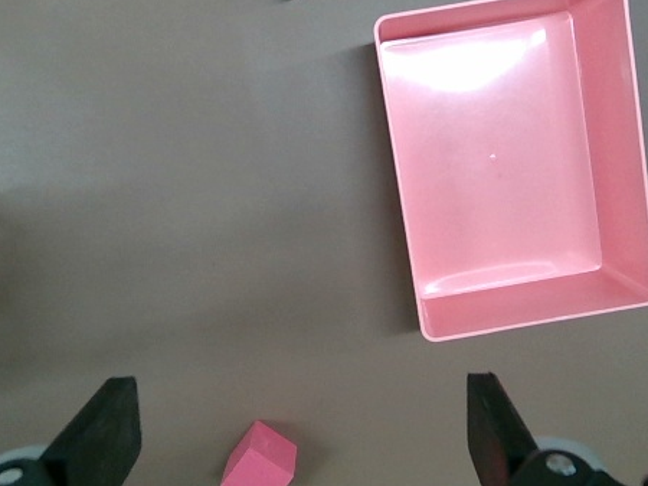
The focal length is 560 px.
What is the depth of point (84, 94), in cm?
62.0
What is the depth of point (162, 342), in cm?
65.4
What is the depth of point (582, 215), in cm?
64.0
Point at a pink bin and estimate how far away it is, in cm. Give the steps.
Location: (539, 307)
Edges: (397, 180), (642, 141)
Size in the image = √((642 - 397)² + (180 - 141)²) = 248 px
Actual size ≈ 25.2 cm
Depth = focal length × actual size / size in the image = 560 × 25.2 / 248 = 56.9 cm
